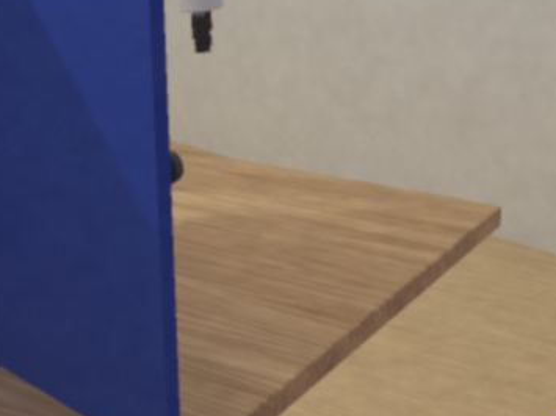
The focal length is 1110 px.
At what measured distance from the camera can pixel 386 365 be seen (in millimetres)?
2918

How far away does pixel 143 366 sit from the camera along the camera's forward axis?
2.892 feet

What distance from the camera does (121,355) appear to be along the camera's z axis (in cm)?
89.9

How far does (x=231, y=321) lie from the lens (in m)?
1.151

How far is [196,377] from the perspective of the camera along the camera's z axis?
1.039 metres

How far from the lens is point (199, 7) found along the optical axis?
1.675 m

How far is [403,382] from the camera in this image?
2.835 metres

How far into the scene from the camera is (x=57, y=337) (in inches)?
37.87
